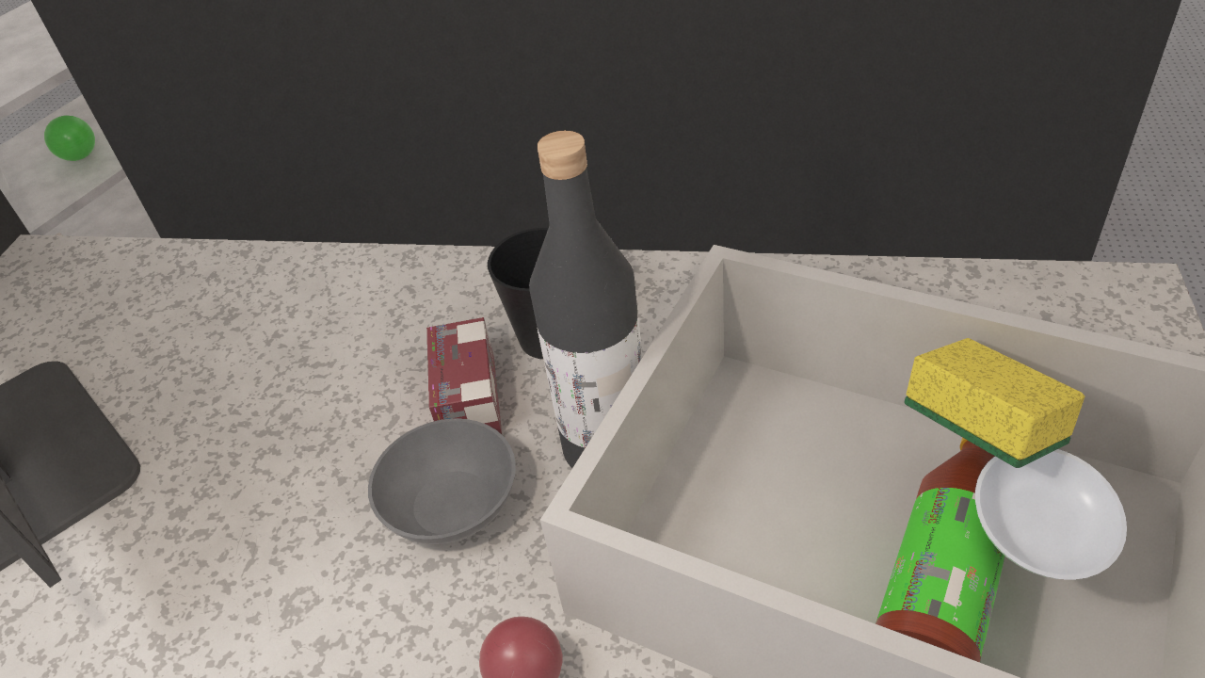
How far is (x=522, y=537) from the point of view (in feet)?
2.441

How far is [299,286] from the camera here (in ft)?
3.272

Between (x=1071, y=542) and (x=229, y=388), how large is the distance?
2.396 ft

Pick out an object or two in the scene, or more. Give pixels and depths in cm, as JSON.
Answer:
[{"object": "ball", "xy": [521, 651], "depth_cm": 61.5}, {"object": "bowl", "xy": [1052, 515], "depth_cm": 64.1}]

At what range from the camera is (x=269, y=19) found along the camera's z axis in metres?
1.112

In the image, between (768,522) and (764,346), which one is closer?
(768,522)

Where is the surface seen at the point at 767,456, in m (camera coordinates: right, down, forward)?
(0.136, 0.097, 0.773)

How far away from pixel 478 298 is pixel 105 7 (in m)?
0.624

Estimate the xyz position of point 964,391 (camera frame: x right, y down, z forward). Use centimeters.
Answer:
(24.8, 3.6, 64.2)

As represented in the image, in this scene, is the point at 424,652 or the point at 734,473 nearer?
the point at 424,652

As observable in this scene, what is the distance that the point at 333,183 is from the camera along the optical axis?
4.183 ft

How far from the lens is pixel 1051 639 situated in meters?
0.639

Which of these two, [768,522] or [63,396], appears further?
[63,396]

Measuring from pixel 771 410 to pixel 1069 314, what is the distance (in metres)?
0.299

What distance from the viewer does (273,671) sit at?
683 mm

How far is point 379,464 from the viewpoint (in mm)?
761

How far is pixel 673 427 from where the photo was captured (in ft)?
2.540

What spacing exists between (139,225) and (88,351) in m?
0.697
